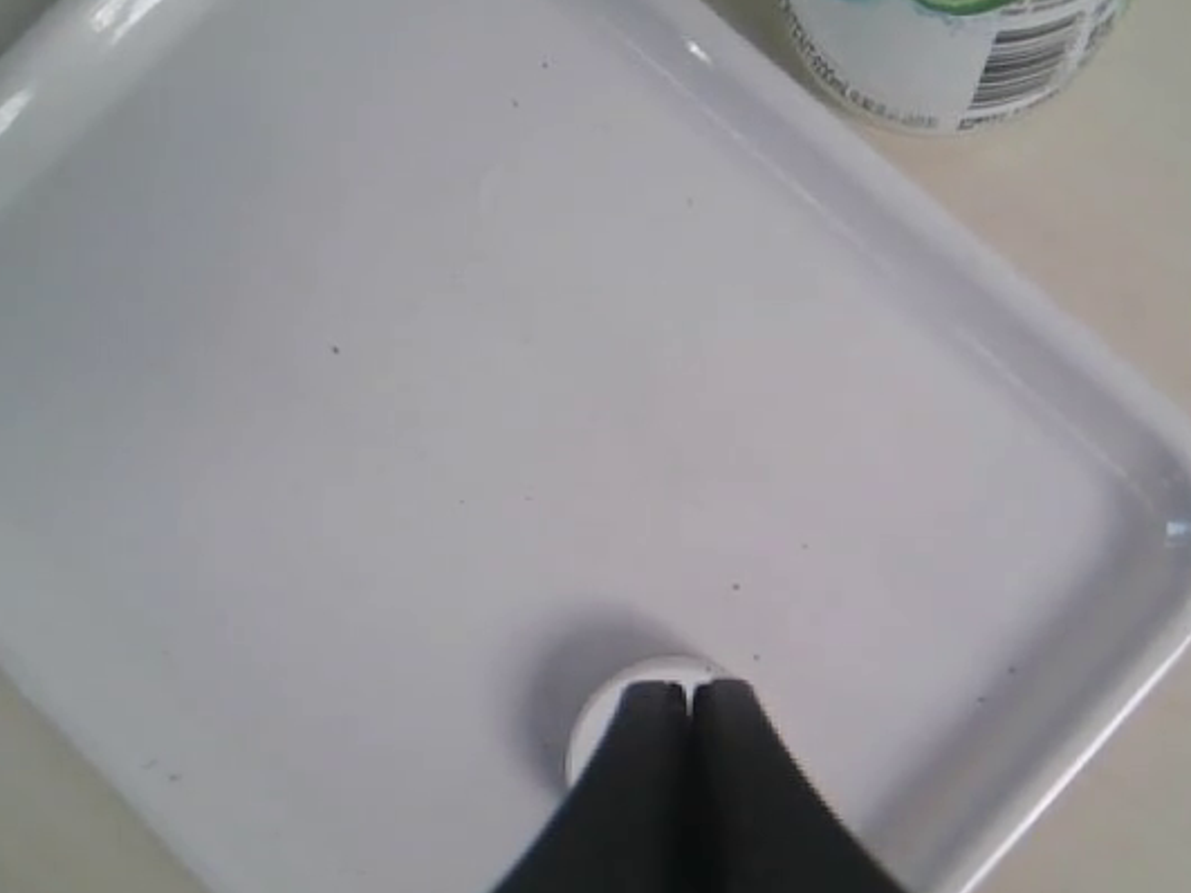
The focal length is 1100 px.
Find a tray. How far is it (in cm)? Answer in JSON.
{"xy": [454, 348], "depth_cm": 23.6}
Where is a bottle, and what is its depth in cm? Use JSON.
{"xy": [934, 45], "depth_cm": 20.4}
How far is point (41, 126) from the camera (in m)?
0.244
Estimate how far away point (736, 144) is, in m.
0.240
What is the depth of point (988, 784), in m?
0.217
